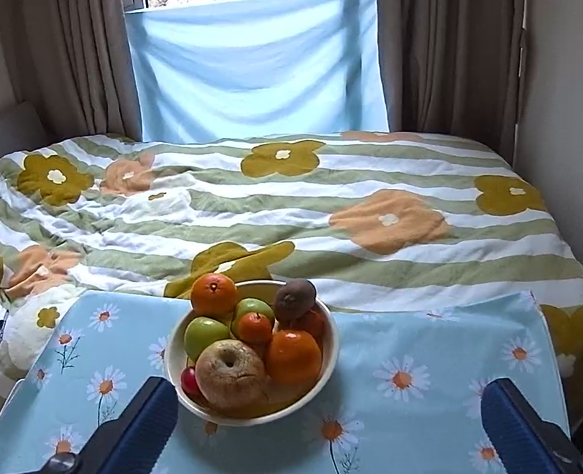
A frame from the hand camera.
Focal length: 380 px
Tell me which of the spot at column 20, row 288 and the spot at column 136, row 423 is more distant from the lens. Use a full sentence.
Ranking the spot at column 20, row 288 and the spot at column 136, row 423 by depth, the farther comes out as the spot at column 20, row 288.
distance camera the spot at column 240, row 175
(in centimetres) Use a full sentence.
Seen from the camera, the spot at column 240, row 175 lies at a depth of 118.5 cm.
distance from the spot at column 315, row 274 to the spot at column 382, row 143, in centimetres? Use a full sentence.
From the spot at column 315, row 274 to the spot at column 382, row 143 it is 65.2 cm.
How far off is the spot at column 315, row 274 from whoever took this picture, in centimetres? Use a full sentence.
The spot at column 315, row 274 lies at roughly 79.3 cm from the camera.
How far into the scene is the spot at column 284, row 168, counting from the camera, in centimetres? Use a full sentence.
The distance from the camera to the spot at column 284, row 168 is 117.6 cm.
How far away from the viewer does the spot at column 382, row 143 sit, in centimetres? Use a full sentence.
By my estimate, the spot at column 382, row 143 is 123.9 cm from the camera.
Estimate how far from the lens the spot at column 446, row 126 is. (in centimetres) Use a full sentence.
The spot at column 446, row 126 sits 143.0 cm from the camera.
